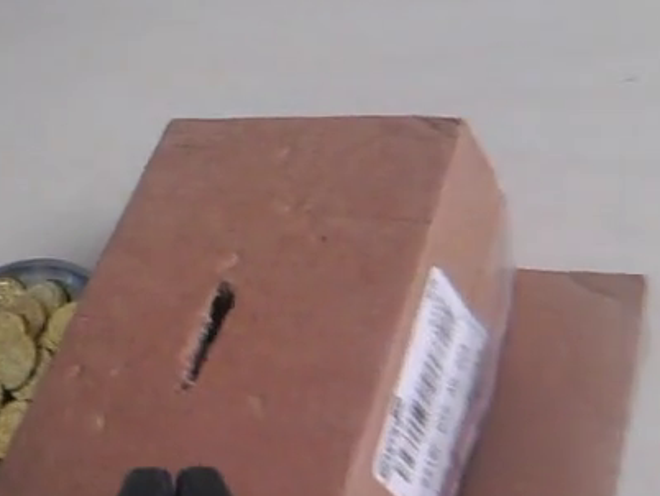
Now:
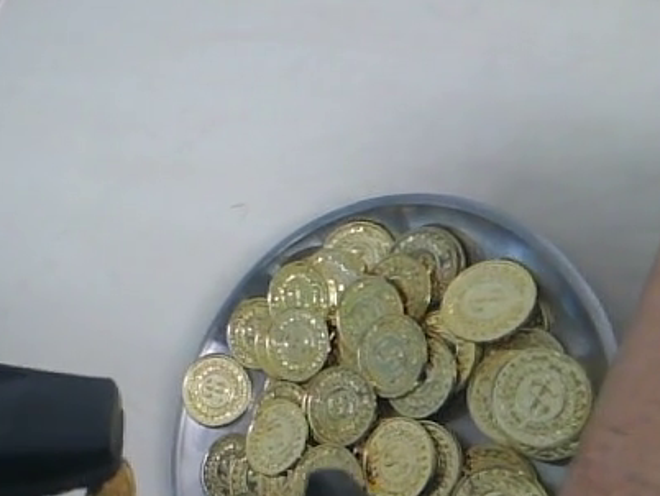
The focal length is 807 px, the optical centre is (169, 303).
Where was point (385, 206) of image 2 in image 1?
[21, 267]
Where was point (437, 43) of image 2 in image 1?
[67, 173]
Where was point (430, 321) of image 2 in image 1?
[41, 338]
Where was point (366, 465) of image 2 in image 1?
out of view
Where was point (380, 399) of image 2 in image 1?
[5, 392]
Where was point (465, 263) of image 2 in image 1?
[65, 302]
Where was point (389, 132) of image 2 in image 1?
[33, 226]
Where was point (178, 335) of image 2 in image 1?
out of view
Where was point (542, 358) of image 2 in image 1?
hidden
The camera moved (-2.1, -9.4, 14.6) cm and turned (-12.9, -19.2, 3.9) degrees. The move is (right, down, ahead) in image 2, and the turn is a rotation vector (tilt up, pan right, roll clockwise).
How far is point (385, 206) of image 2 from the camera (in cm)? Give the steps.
In image 1: (21, 267)
Lens distortion: small
Corrected for the turn = (21, 267) rotated by (12.9, 19.2, -3.9) degrees = (286, 80)
Parallax in y = 80 - 206 = -126 px
Pixels from centre = 80 - 303 = -223 px
Depth = (focal length * move down - pixels from centre * move ahead) / parallax = (807 * (-9.4) - (-223) * 14.6) / (-126) = (-7585.8 - (-3255.8)) / (-126) = -4330 / (-126) = 34.4 cm
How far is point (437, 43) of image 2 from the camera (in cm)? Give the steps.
In image 1: (67, 173)
Lens distortion: small
Corrected for the turn = (67, 173) rotated by (12.9, 19.2, -3.9) degrees = (328, -30)
Parallax in x = 328 - 437 = -109 px
Pixels from centre = 328 - 169 = 159 px
Depth = (focal length * move right - pixels from centre * move ahead) / parallax = (807 * (-2.1) - 159 * 14.6) / (-109) = (-1694.7 - 2321.4) / (-109) = -4016.1 / (-109) = 36.8 cm
